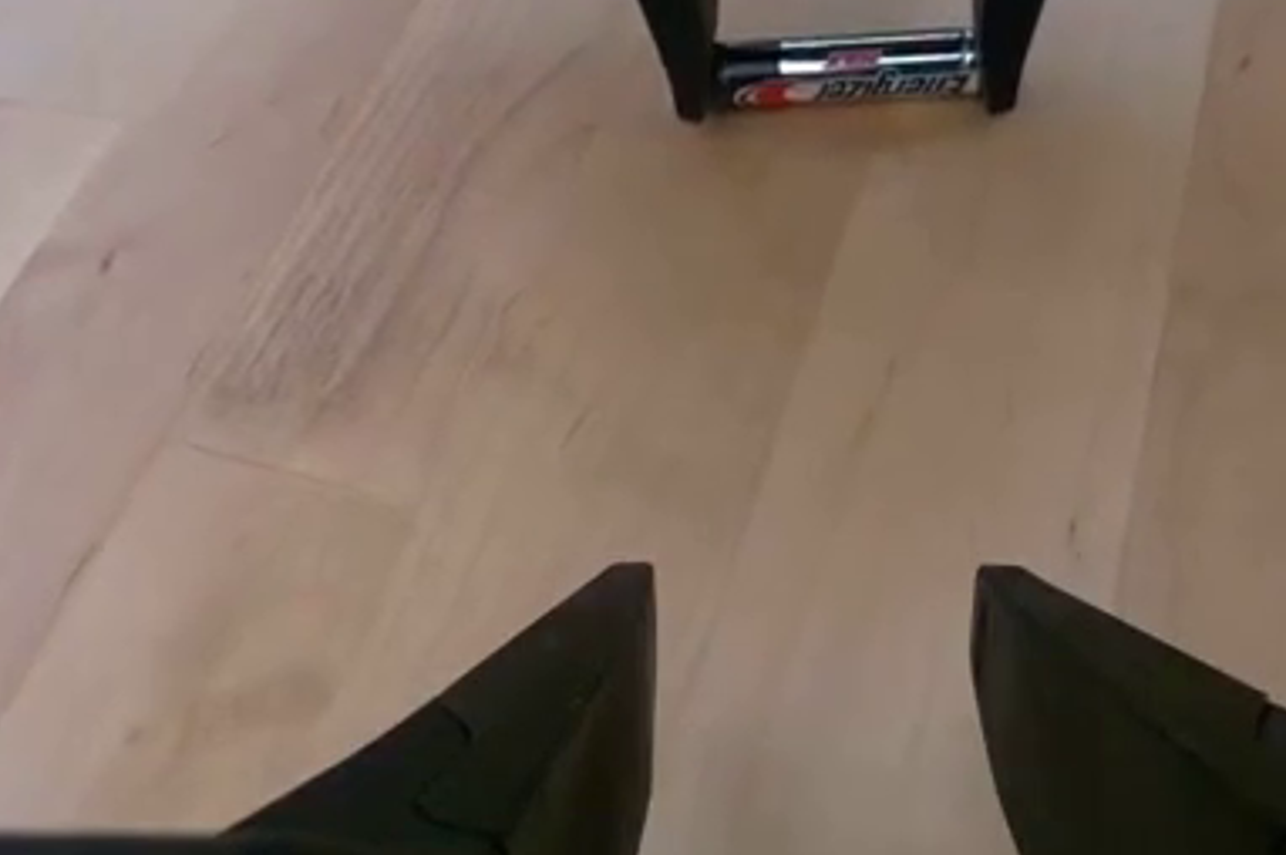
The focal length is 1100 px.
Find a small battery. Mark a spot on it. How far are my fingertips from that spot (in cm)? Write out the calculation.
Where the fingertips would meet: pixel (837, 605), depth ~ 11.0 cm
Small battery: pixel (917, 65), depth ~ 17.3 cm
Forward = object depth - fingertip depth = 17.3 - 11.0 = 6.3 cm
Right of the fingertips ~ 1.9 cm
Down from the fingertips ~ -7.5 cm
Total distance = sqrt(forward**2 + right**2 + down**2) = sqrt(6.3**2 + 1.9**2 + (-7.5)**2) = 10.0 cm
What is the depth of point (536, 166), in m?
0.180
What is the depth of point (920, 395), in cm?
14.9
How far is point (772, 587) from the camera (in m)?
0.140
